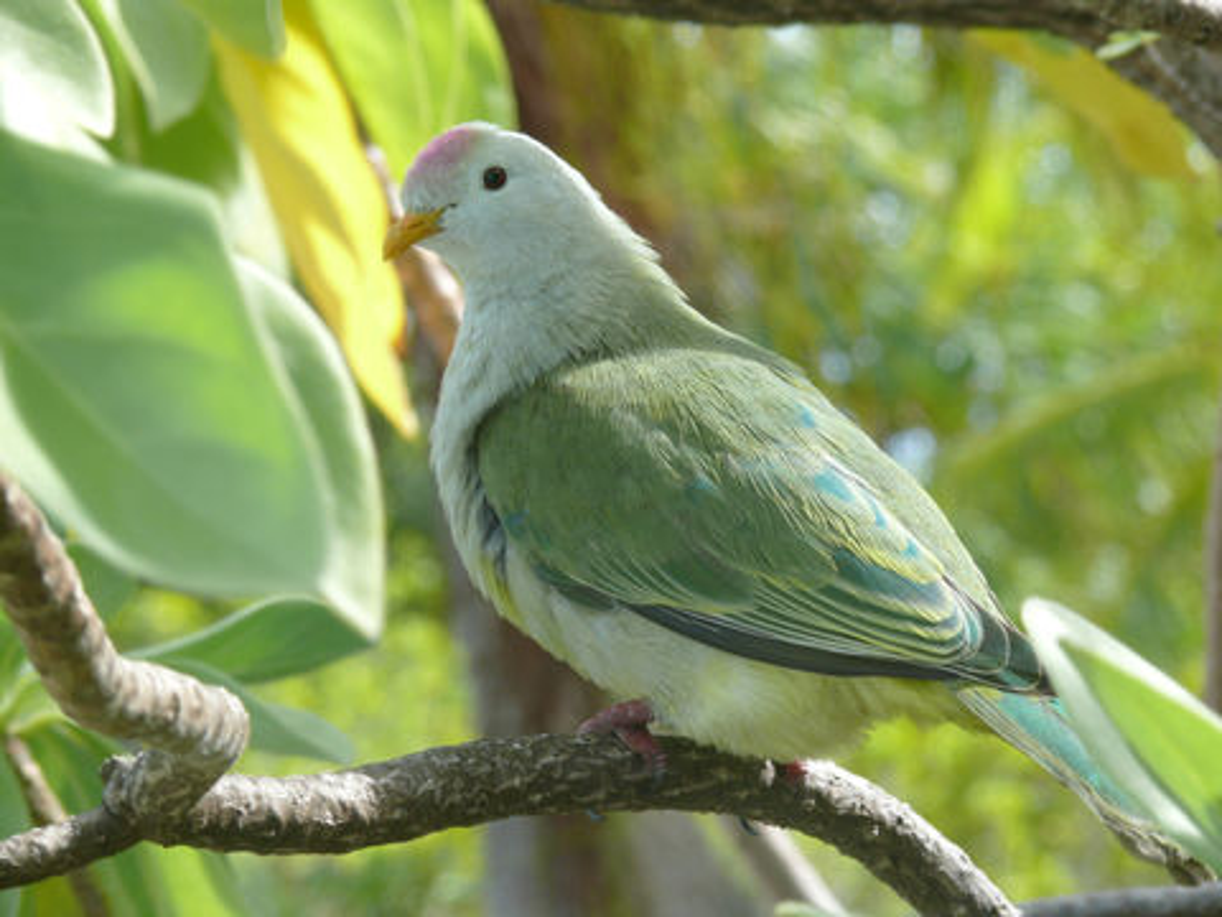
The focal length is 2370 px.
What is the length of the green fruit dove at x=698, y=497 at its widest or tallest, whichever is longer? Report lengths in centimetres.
Estimated 20.0 cm.
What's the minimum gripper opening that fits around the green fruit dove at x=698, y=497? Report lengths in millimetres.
73 mm, roughly.
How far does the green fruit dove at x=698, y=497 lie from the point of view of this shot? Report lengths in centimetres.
Its depth is about 46.4 cm.
